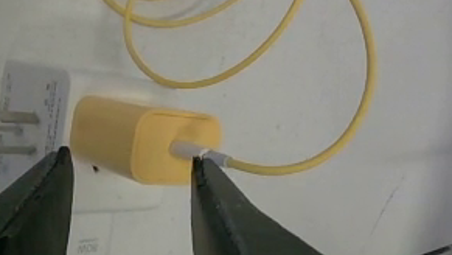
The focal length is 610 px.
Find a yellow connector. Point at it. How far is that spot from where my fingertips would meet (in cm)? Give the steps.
Where the fingertips would meet: at (130, 168), depth ≈ 14.9 cm
Yellow connector: at (123, 137), depth ≈ 21.8 cm
Forward = object depth − fingertip depth = 21.8 − 14.9 = 6.9 cm
Right of the fingertips ≈ -0.5 cm
Down from the fingertips ≈ -0.3 cm
Distance = √(forward² + right² + down²) = √(6.9² + (-0.5)² + (-0.3)²) = 6.9 cm
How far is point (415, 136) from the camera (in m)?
0.549
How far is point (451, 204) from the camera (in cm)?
62.0
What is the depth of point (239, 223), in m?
0.100
